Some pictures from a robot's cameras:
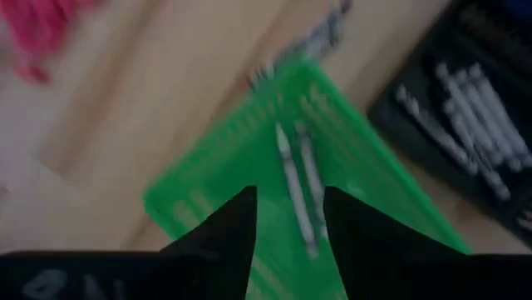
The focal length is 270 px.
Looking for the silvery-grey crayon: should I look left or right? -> right
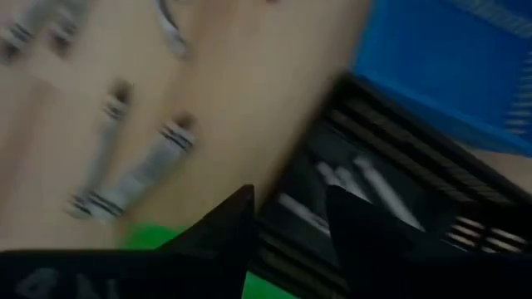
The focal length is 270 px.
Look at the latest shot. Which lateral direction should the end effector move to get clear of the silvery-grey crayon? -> right
